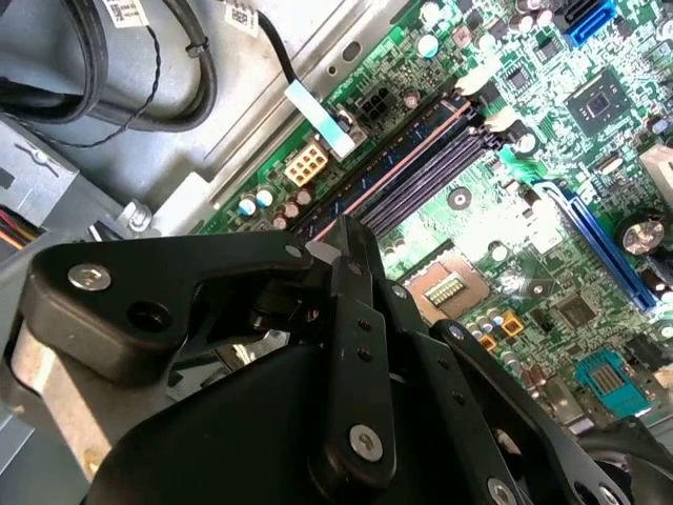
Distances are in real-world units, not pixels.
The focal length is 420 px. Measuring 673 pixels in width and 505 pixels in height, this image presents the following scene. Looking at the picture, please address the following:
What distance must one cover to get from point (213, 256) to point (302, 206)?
107mm

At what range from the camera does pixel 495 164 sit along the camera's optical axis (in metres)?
0.197

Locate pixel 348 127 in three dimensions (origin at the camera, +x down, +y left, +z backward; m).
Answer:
(-0.051, -0.005, -0.171)

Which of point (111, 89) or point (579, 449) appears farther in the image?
point (111, 89)

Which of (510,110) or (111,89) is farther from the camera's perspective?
(111,89)

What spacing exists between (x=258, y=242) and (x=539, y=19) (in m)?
0.141

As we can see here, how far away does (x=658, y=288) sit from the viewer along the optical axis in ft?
0.720

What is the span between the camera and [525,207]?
20.9cm

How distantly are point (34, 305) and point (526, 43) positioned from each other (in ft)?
0.633

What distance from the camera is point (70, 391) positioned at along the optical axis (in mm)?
64

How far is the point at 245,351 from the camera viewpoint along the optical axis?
24.3cm

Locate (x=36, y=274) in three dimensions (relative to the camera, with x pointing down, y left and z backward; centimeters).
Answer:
(0.4, 4.8, -6.6)

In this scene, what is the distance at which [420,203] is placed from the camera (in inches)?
7.92

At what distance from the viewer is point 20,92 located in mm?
168

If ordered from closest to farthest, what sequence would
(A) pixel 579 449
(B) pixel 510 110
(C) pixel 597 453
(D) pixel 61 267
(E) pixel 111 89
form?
(D) pixel 61 267, (A) pixel 579 449, (B) pixel 510 110, (E) pixel 111 89, (C) pixel 597 453

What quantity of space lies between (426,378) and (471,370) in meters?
0.026

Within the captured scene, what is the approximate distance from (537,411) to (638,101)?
0.530 ft

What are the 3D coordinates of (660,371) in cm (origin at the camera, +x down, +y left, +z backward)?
(6.7, -18.2, -23.1)

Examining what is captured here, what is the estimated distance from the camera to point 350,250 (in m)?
0.137

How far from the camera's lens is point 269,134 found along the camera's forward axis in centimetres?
20.0

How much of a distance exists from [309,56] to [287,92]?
3.0 centimetres

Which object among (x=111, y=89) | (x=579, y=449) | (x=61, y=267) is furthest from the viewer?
(x=111, y=89)
